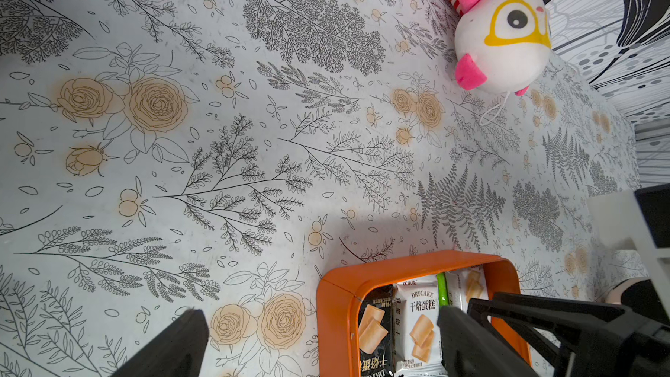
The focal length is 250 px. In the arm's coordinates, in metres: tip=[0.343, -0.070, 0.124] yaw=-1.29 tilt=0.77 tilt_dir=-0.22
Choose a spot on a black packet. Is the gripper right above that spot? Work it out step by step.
Black packet: at (376, 363)
Spot straight below the gripper: (257, 272)
Gap right in the picture ≈ 0.087 m
Gap up in the picture ≈ -0.064 m
Picture right, in the arm's axes = (cos(yaw), sin(yaw)) = (cos(-1.29), sin(-1.29)) = (0.277, -0.961)
Picture up, in the arm's axes = (-sin(yaw), cos(yaw)) = (0.961, 0.277)
Move = gap right × picture right + gap up × picture up = 0.087 × (0.277, -0.961) + (-0.064) × (0.961, 0.277) = (-0.037, -0.101) m
New position = tip + move = (0.343, -0.070) + (-0.037, -0.101) = (0.306, -0.171) m
Distance to move = √((-0.037)² + (-0.101)²) = 0.108 m
Lined up (within 0.02 m)? 0.108 ≥ 0.02, so no
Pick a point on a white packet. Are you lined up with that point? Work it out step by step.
White packet: at (465, 281)
Spot straight below the gripper: (257, 272)
Gap right in the picture ≈ 0.191 m
Gap up in the picture ≈ -0.017 m
Picture right, in the arm's axes = (cos(yaw), sin(yaw)) = (cos(-1.29), sin(-1.29)) = (0.277, -0.961)
Picture up, in the arm's axes = (-sin(yaw), cos(yaw)) = (0.961, 0.277)
Move = gap right × picture right + gap up × picture up = 0.191 × (0.277, -0.961) + (-0.017) × (0.961, 0.277) = (0.037, -0.188) m
New position = tip + move = (0.343, -0.070) + (0.037, -0.188) = (0.380, -0.258) m
Distance to move = √(0.037² + (-0.188)²) = 0.192 m
Lined up (within 0.02 m)? 0.192 ≥ 0.02, so no
